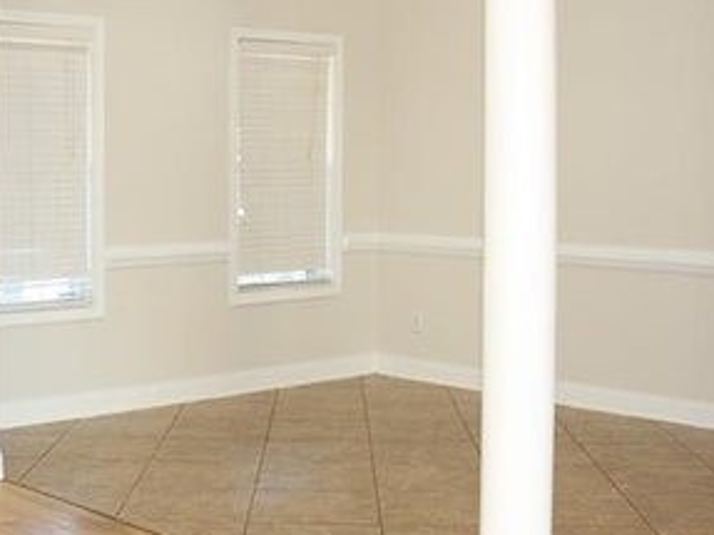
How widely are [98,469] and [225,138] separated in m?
2.28

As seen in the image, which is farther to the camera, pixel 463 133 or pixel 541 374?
pixel 463 133

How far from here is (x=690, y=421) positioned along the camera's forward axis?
22.2 feet

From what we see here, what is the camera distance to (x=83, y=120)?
6676 millimetres

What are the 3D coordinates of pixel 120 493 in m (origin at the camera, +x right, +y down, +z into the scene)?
(-0.94, 0.90, 5.32)

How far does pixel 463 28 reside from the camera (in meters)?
7.59

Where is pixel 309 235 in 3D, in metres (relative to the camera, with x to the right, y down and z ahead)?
(-0.28, -0.19, 7.88)

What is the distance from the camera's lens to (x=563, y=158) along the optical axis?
7.18m

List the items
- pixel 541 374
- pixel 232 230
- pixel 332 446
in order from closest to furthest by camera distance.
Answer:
pixel 541 374 → pixel 332 446 → pixel 232 230

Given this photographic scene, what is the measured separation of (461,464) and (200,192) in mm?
2247

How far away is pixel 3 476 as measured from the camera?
5538 millimetres

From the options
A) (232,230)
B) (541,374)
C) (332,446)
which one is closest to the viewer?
(541,374)

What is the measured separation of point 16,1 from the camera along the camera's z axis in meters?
6.30

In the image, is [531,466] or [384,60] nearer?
[531,466]

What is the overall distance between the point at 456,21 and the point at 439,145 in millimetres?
720

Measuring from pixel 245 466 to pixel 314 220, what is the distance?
95.0 inches

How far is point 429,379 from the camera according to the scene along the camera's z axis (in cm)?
791

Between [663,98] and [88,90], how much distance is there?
2.89m

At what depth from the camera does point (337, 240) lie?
7954 millimetres

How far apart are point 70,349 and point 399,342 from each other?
221 cm

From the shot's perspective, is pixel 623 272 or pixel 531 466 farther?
pixel 623 272

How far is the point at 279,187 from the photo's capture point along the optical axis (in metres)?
7.69

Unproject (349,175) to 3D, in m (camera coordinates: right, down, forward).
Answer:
(-0.05, -0.55, 7.98)
